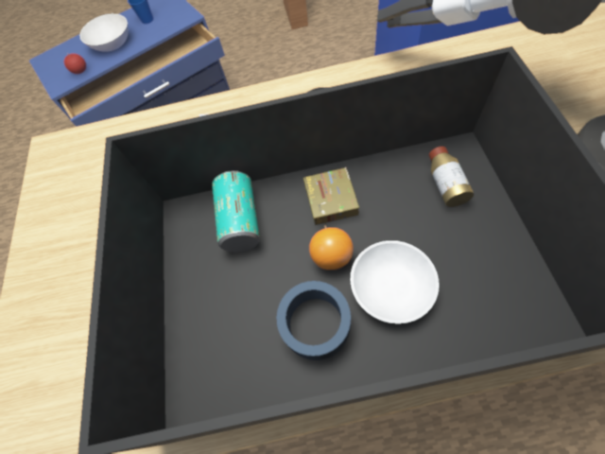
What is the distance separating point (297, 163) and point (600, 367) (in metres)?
1.286

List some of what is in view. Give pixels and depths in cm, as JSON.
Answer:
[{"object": "bowl", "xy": [394, 282], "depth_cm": 54.6}, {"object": "bottle", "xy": [450, 178], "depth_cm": 57.4}, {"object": "box", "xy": [331, 196], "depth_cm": 60.1}]

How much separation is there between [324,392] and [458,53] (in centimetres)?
71.7

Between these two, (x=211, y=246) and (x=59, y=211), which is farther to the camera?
(x=59, y=211)

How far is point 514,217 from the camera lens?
22.75 inches

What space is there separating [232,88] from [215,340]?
1767 millimetres

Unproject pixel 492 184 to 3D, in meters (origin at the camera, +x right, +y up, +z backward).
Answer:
(0.319, 0.071, -0.609)

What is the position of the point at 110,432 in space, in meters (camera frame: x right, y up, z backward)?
(-0.200, -0.213, -0.376)

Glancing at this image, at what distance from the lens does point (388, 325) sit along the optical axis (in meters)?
0.522

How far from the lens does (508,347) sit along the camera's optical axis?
1.614 feet

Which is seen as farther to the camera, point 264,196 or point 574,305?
point 264,196

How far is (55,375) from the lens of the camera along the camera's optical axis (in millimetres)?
544

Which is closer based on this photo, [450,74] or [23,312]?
[450,74]

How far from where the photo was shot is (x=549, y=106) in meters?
0.463

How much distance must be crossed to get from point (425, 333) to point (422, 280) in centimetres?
7.5

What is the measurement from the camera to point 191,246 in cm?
61.6

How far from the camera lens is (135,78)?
4.967 feet

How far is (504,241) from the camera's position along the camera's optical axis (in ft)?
1.841
